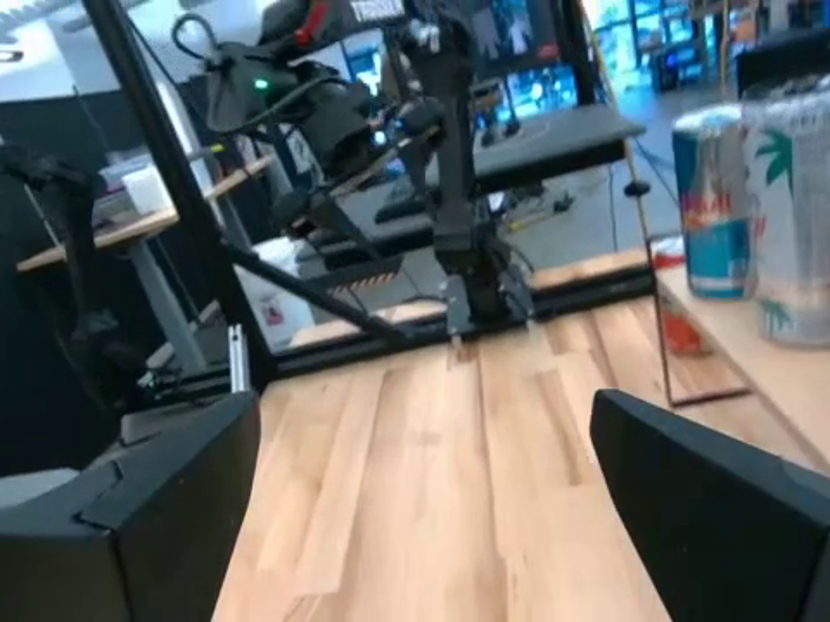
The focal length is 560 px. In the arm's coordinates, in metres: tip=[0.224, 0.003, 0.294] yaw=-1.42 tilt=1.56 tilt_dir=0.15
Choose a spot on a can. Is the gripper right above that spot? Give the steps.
Can: pixel (708, 154)
Where the gripper would land: below the image
Offset right in the image ~ 0.212 m
Offset up in the image ~ 0.294 m
Image right, in the arm's axes = (cos(yaw), sin(yaw)) = (cos(-1.42), sin(-1.42)) = (0.150, -0.989)
Image up, in the arm's axes = (-sin(yaw), cos(yaw)) = (0.989, 0.150)
Move = offset right * image right + offset up * image up = 0.212 * (0.150, -0.989) + 0.294 * (0.989, 0.150) = (0.323, -0.166) m
New position = tip + move = (0.224, 0.003) + (0.323, -0.166) = (0.547, -0.163) m
Length of the move = sqrt(0.323**2 + (-0.166)**2) = 0.363 m
Lined up (within 0.02 m)? 0.363 >= 0.02, so no
